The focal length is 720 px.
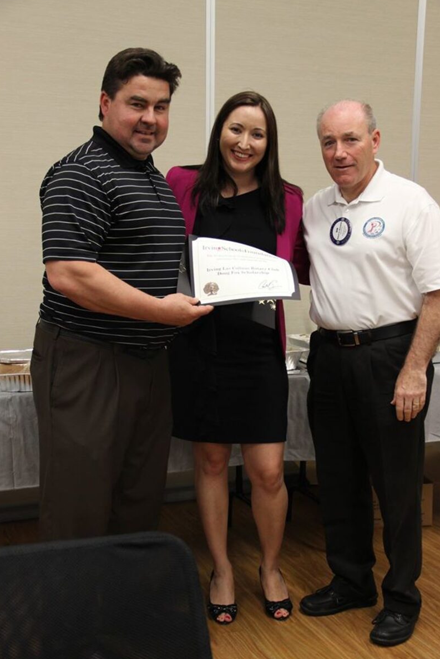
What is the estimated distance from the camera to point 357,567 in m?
2.46

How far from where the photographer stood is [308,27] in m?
3.58

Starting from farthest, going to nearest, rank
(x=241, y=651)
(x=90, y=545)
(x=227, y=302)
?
(x=241, y=651), (x=227, y=302), (x=90, y=545)

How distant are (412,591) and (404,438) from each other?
52 cm

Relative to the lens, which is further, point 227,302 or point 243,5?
point 243,5

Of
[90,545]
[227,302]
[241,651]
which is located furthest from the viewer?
[241,651]

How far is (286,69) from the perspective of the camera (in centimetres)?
357

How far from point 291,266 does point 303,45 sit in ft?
6.37

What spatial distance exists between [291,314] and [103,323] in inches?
80.5

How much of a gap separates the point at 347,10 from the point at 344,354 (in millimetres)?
2219

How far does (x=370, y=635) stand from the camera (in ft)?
7.58

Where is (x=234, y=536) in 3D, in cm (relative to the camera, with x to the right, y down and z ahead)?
(7, 92, 321)

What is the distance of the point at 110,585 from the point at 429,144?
3.56 metres

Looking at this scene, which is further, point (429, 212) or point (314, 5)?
point (314, 5)

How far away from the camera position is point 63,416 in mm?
1822

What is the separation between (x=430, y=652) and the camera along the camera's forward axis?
224cm

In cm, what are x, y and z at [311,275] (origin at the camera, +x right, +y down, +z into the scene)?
(30, -18, 234)

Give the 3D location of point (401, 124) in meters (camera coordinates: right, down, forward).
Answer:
(0.98, -1.11, 3.86)

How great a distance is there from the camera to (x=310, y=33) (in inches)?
141

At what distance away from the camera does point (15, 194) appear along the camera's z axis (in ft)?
10.4

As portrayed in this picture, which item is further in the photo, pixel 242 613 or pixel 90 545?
pixel 242 613

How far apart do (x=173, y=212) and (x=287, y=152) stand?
1891 mm

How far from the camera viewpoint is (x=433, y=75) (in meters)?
3.89
